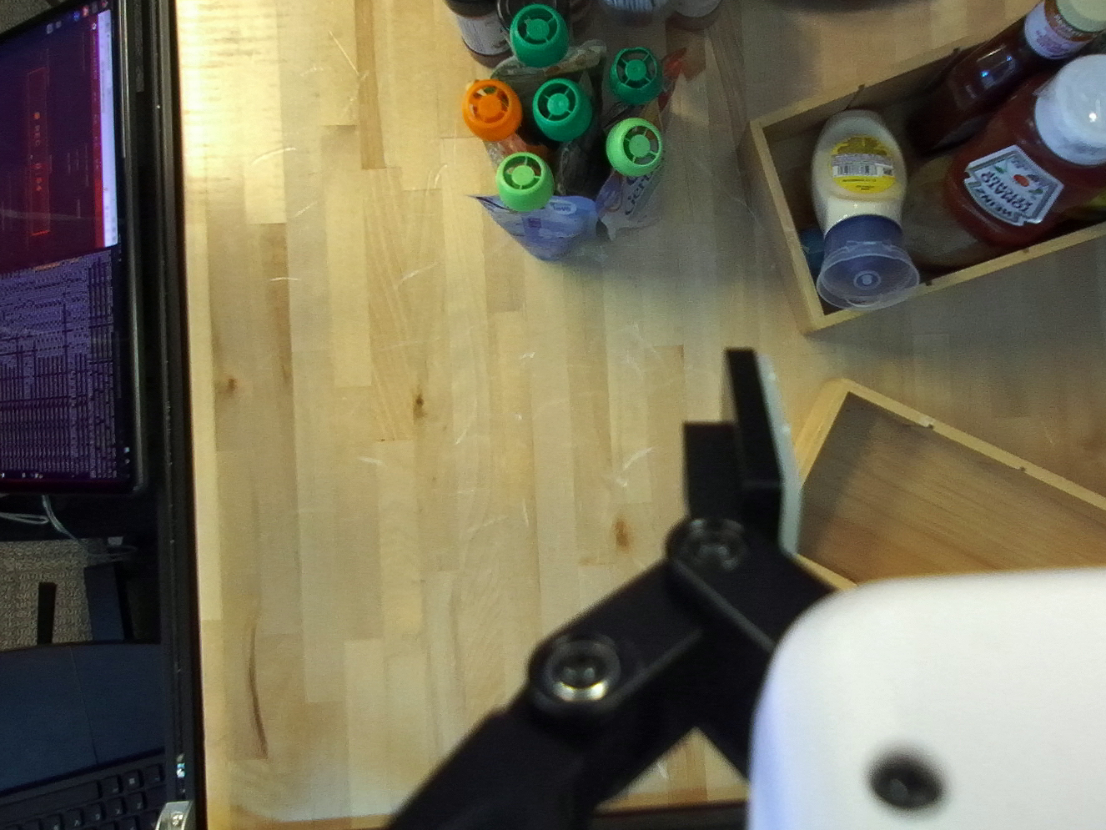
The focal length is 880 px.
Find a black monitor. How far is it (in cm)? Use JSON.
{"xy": [52, 70], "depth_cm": 64.8}
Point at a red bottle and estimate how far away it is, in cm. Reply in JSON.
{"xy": [1030, 170], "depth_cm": 49.7}
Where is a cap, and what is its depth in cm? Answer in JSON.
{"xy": [1091, 108], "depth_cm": 44.3}
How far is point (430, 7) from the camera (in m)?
0.638
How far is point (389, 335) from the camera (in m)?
0.632
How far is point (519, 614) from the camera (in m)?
0.630
